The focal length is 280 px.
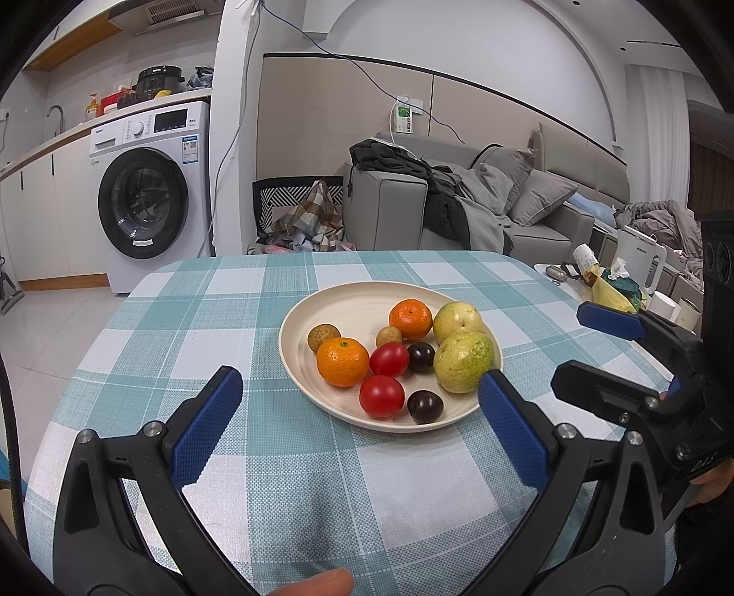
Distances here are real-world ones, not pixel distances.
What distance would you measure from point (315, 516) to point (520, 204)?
61.40 inches

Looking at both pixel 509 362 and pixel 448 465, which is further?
pixel 509 362

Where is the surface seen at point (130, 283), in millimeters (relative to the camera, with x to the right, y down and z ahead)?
(-1078, -20, 1012)

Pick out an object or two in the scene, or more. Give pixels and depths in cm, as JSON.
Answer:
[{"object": "plate", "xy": [321, 317], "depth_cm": 28.8}, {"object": "checked tablecloth", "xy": [285, 459], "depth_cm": 15.5}]

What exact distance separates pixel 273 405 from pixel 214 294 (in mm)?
194

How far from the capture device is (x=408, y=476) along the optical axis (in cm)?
14.9

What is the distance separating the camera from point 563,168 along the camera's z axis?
5.257 feet

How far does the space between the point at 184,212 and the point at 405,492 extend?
3.764 ft

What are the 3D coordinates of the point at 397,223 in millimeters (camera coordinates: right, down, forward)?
(140, -228, 983)

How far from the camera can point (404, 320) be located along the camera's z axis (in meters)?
0.255

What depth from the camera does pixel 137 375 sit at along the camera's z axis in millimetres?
190

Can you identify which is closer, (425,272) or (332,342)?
(332,342)

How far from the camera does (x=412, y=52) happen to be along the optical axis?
1259mm

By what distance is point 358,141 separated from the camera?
4.849ft

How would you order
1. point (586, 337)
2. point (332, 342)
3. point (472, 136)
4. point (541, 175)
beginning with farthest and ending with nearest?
point (472, 136) > point (541, 175) > point (586, 337) > point (332, 342)

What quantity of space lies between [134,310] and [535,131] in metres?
2.315

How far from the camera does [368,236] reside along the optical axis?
42.52 inches

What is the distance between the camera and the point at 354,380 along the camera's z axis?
20.0 centimetres
